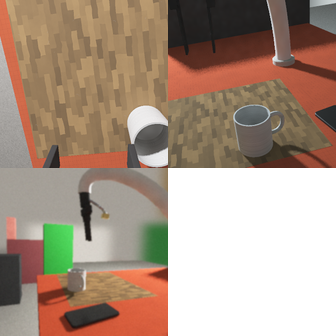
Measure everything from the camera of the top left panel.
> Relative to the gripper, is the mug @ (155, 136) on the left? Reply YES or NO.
NO
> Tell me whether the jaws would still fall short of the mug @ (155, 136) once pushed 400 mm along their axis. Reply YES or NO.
NO
